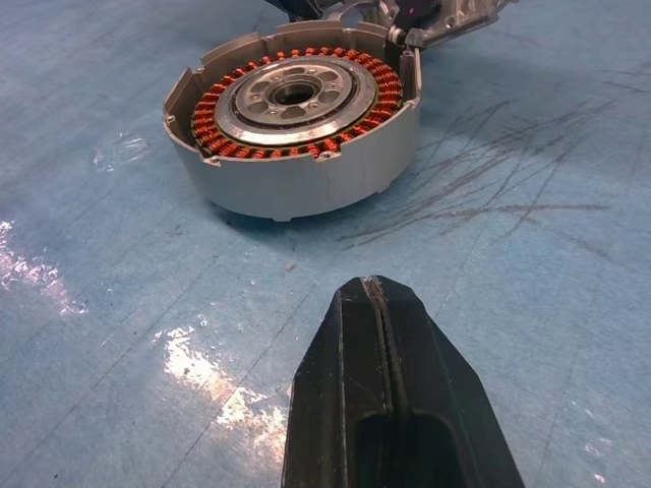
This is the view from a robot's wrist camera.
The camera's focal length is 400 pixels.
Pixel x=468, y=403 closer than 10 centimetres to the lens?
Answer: Yes.
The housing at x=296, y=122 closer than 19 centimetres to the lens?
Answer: Yes.
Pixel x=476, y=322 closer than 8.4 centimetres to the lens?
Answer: No.
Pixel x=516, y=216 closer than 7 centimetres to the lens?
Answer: No.
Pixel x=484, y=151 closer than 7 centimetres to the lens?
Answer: No.
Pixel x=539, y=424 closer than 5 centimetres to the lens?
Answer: No.
